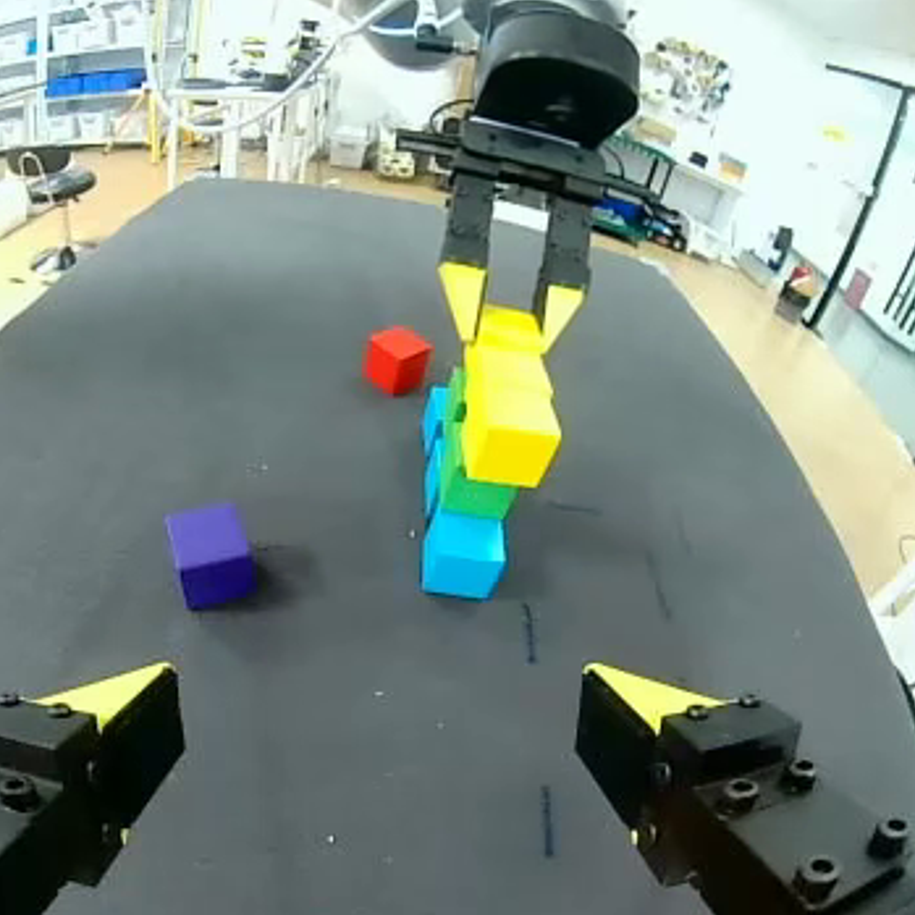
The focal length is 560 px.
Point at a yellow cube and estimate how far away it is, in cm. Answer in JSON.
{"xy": [507, 433], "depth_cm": 20.5}
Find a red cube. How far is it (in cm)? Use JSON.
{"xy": [397, 355], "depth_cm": 34.1}
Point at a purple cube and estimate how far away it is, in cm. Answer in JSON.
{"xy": [211, 549], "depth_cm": 21.0}
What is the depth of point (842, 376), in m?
2.825
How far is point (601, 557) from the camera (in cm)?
28.6
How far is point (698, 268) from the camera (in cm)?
352.6
